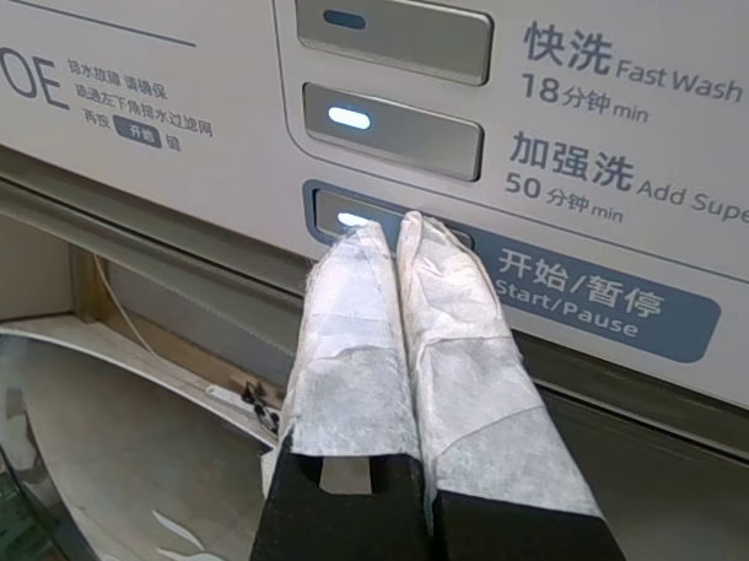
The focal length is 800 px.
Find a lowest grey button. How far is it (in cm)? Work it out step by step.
Pixel: (393, 130)
Edge pixels: (305, 109), (479, 154)
Apparent span = √((479 - 305)² + (154 - 109)²) = 180 px
Actual span ≈ 2.8 cm
Distance = focal length · actual span / apparent span = 800 · 2.8 / 180 = 12.4 cm
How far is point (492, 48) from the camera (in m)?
0.101
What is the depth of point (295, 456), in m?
0.085
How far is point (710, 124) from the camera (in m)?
0.093
